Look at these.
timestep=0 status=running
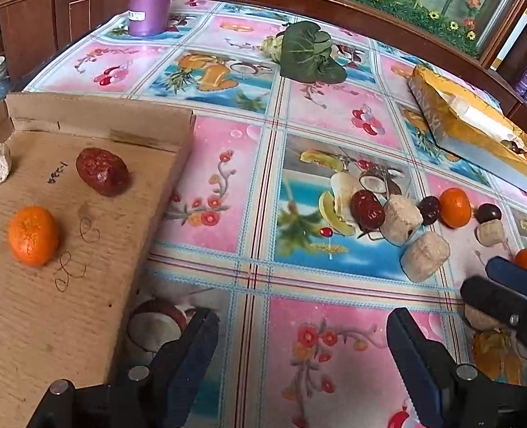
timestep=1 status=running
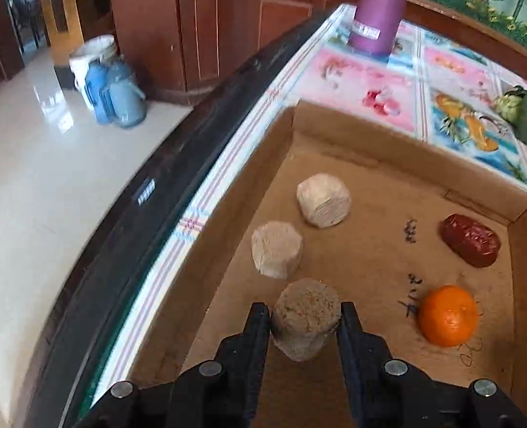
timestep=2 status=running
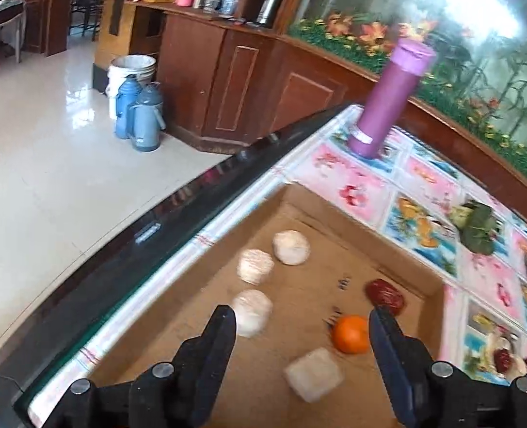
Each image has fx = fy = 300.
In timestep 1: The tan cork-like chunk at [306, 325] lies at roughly 10.2 cm from the camera.
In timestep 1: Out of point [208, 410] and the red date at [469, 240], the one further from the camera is the red date at [469, 240].
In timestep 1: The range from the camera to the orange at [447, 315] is 11.9 cm.
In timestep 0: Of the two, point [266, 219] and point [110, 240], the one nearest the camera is point [110, 240].
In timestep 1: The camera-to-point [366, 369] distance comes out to 7.4 cm.
